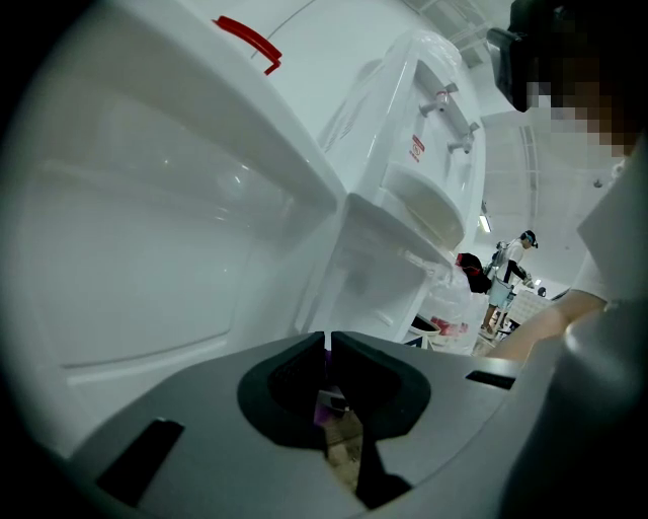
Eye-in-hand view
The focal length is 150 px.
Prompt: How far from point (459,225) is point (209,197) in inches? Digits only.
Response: 11.4

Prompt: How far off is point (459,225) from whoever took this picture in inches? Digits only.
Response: 7.2

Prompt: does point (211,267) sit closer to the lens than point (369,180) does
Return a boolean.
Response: True

